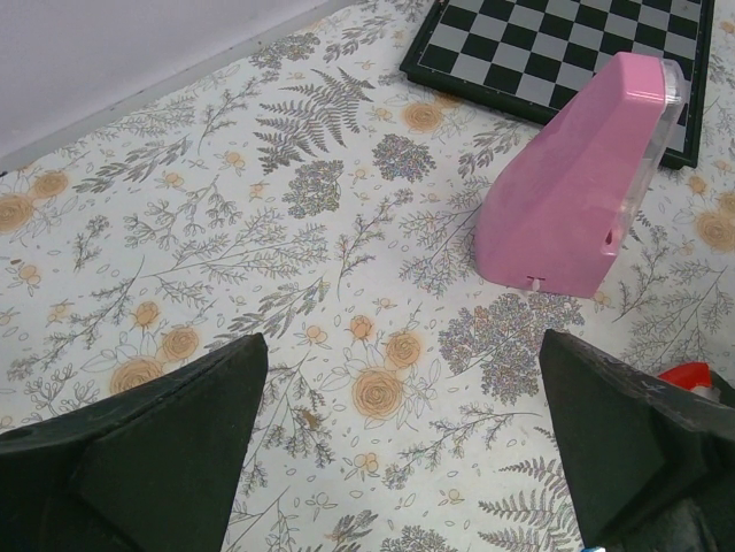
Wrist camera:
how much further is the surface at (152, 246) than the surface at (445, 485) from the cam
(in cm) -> 8.5 cm, approximately.
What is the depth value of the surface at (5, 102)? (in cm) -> Maybe 46.2 cm.
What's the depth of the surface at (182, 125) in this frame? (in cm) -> I'd say 49.9 cm.
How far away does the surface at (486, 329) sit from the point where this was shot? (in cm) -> The depth is 40.8 cm.
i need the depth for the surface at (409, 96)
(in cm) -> It's about 52.3 cm away.
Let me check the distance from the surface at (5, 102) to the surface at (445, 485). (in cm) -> Around 49.6 cm, point to point.
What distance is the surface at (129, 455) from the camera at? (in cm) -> Approximately 8.1 cm.
